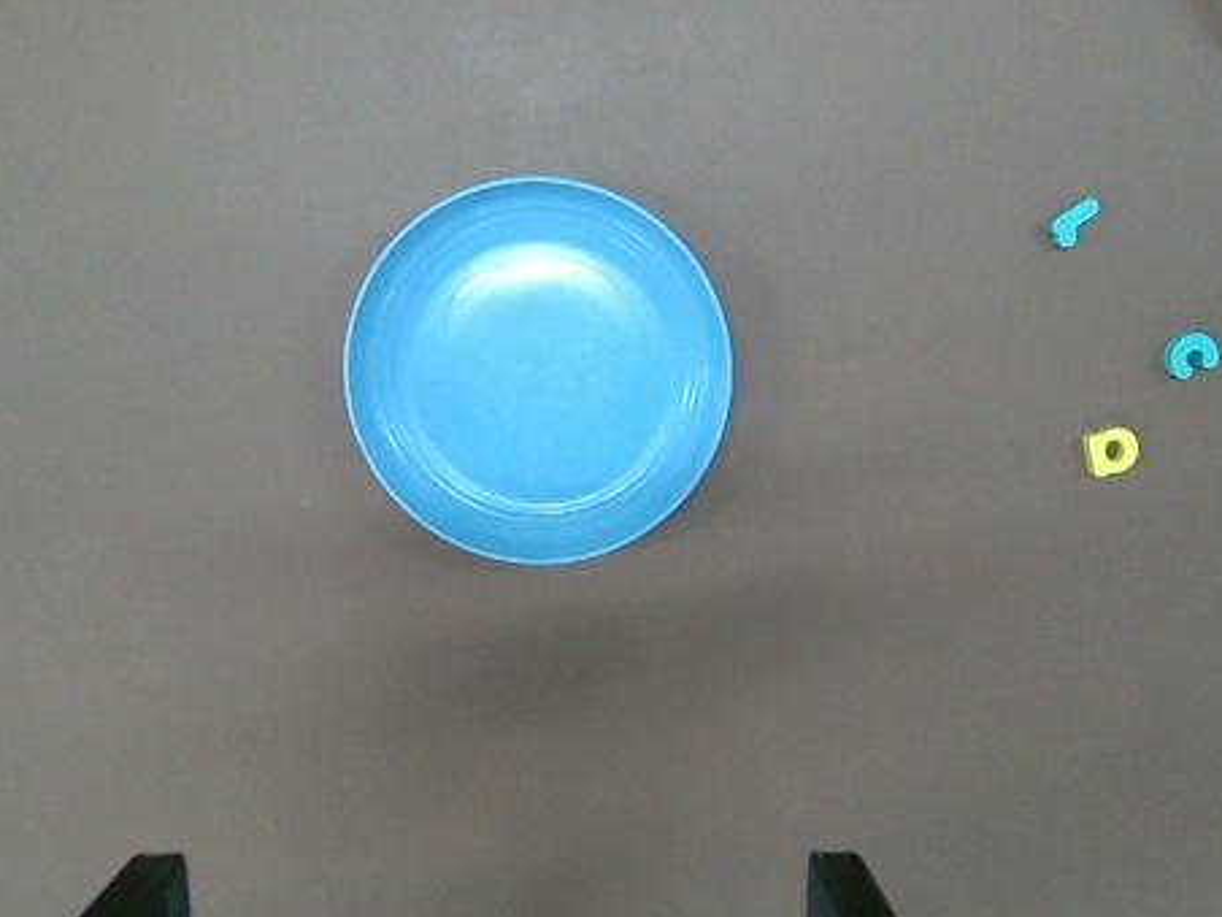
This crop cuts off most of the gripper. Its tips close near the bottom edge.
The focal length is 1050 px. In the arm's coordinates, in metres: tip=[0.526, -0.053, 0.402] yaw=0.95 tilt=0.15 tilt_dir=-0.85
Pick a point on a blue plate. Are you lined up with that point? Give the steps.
Blue plate: pixel (539, 361)
Spot straight below the gripper: (573, 421)
Error right in the picture ~ -0.017 m
Error up in the picture ~ 0.032 m
Picture right, in the arm's axes = (cos(yaw), sin(yaw)) = (cos(0.95), sin(0.95)) = (0.582, 0.813)
Picture up, in the arm's axes = (-sin(yaw), cos(yaw)) = (-0.813, 0.582)
Move = error right * picture right + error up * picture up = -0.017 * (0.582, 0.813) + 0.032 * (-0.813, 0.582) = (-0.036, 0.005) m
Goal = tip + move = (0.526, -0.053) + (-0.036, 0.005) = (0.490, -0.048) m
Length of the move = sqrt((-0.036)**2 + 0.005**2) = 0.036 m
Lined up (within 0.02 m)? 0.036 >= 0.02, so no
